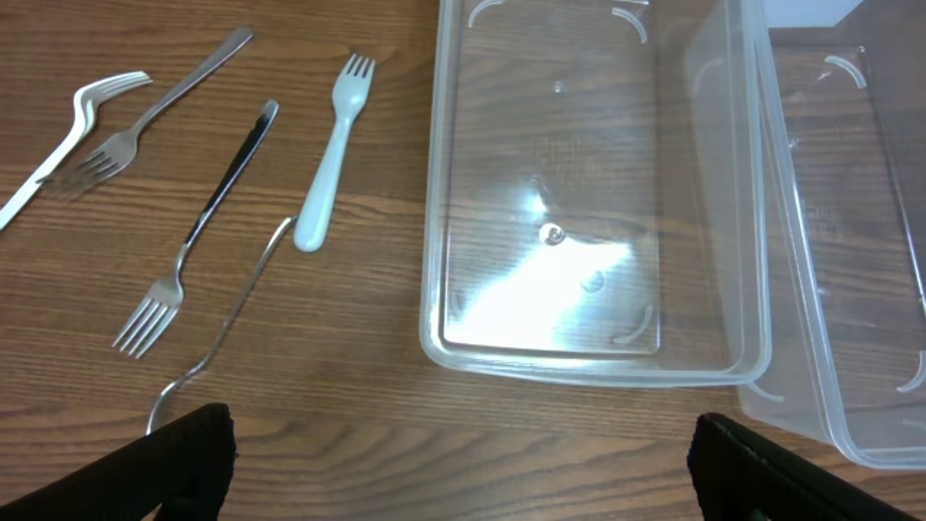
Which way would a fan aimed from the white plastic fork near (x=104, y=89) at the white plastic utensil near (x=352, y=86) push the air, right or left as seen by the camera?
Right.
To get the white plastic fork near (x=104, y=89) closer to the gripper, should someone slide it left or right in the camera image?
Right.
